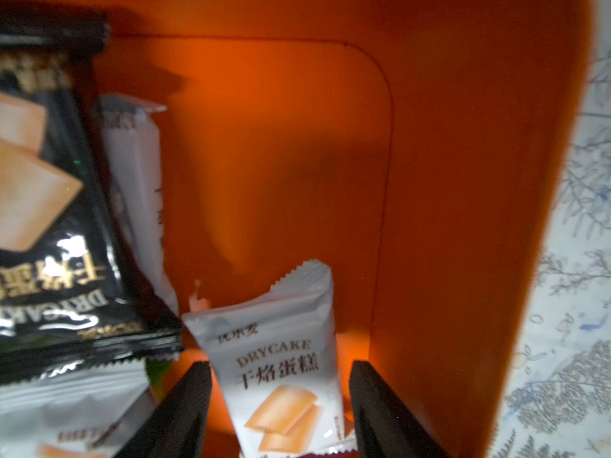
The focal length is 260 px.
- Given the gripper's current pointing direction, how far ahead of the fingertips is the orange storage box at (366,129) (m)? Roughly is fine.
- About 0.03 m.
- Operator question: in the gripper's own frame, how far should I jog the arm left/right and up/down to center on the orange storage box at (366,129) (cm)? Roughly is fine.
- Right 3 cm, then up 8 cm.
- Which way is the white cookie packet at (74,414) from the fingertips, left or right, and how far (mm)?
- Left 62 mm.
